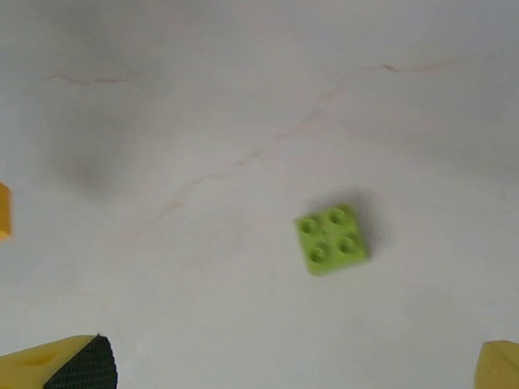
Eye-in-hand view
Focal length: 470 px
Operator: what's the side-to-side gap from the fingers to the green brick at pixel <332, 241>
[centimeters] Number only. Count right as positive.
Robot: +2.1
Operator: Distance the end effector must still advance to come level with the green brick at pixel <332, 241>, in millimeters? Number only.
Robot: 140
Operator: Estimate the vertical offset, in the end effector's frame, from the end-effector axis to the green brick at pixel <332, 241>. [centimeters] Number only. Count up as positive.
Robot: -6.1
